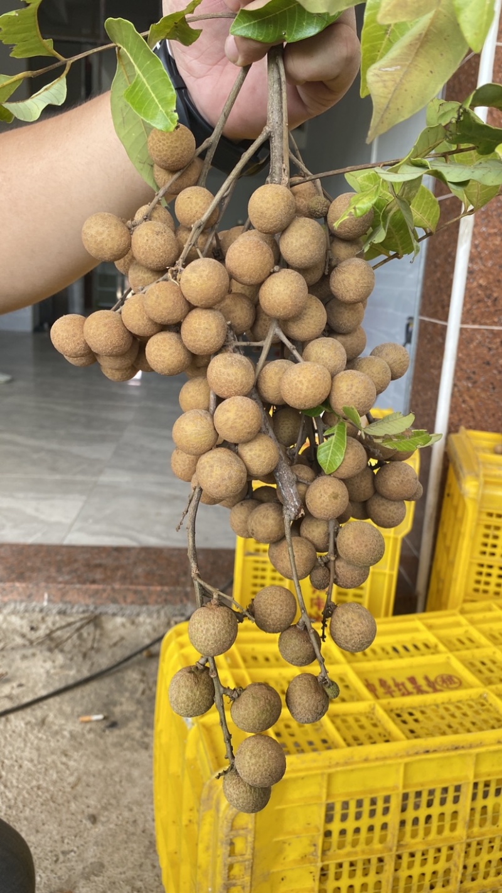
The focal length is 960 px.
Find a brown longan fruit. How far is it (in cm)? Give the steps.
Location: (221, 473)
Opposite edges: (209, 450), (232, 495)
Size in pixels = √((232 − 209)² + (495 − 450)²) = 51 px
Real size ≈ 2.4 cm
Distance from the camera = focal length × real size ÷ size in pixels = 960 × 2.4 ÷ 51 = 45.2 cm
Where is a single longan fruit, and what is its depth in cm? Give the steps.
Location: (212, 630)
Opposite edges: (203, 656), (220, 605)
Size in pixels = √((220 − 203)² + (656 − 605)²) = 54 px
Real size ≈ 2.7 cm
Distance from the camera = focal length × real size ÷ size in pixels = 960 × 2.7 ÷ 54 = 48.0 cm
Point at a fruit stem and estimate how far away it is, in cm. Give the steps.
Location: (301, 602)
Opposite edges: (283, 509), (324, 684)
Size in pixels = √((324 − 283)² + (684 − 509)²) = 180 px
Real size ≈ 9.4 cm
Distance from the camera = focal length × real size ÷ size in pixels = 960 × 9.4 ÷ 180 = 50.1 cm
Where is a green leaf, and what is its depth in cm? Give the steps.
Location: (129, 120)
Opposite edges: (117, 49), (154, 190)
Size in pixels = √((154 − 117)² + (190 − 49)²) = 146 px
Real size ≈ 7.8 cm
Distance from the camera = focal length × real size ÷ size in pixels = 960 × 7.8 ÷ 146 = 51.3 cm
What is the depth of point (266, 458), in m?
0.464
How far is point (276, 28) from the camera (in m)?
0.445
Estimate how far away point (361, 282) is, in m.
0.471
